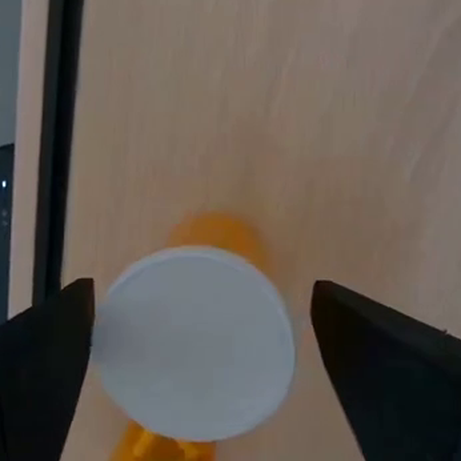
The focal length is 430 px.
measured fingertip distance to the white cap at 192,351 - 21mm.
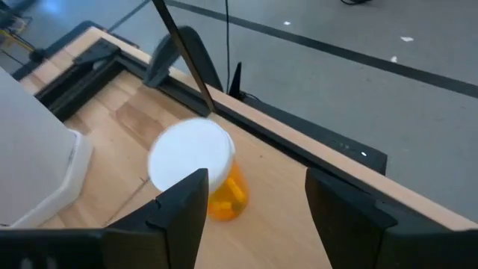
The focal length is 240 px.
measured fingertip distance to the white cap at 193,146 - 41mm.
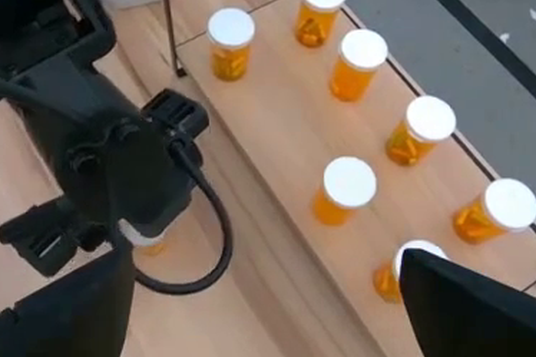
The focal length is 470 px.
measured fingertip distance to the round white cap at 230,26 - 384mm.
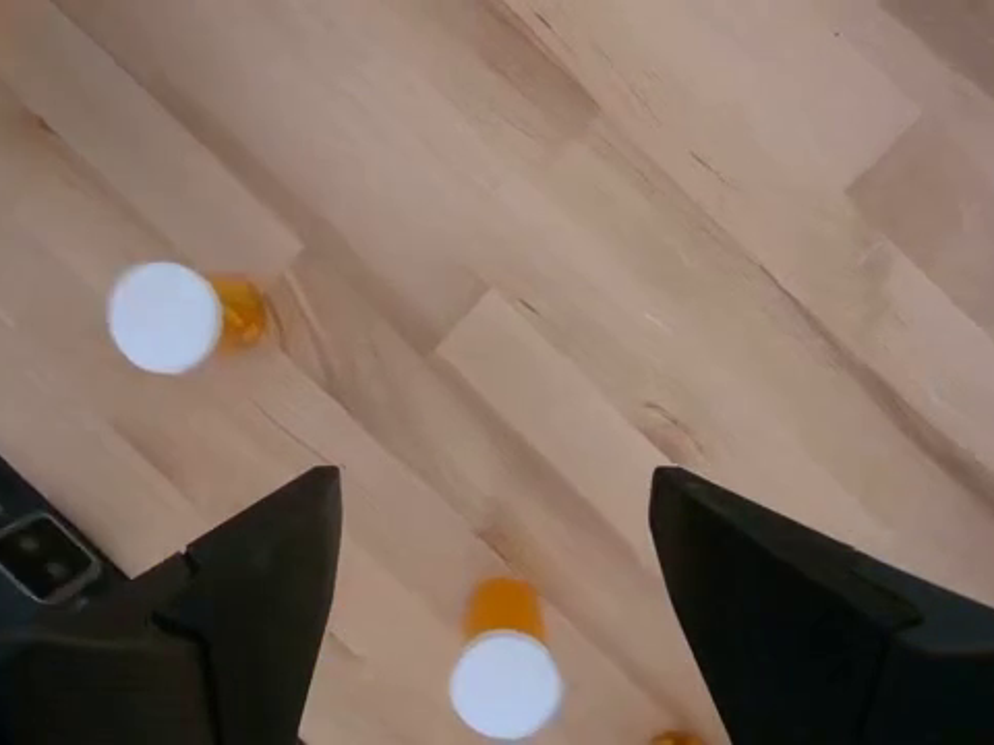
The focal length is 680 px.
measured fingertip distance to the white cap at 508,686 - 195mm.
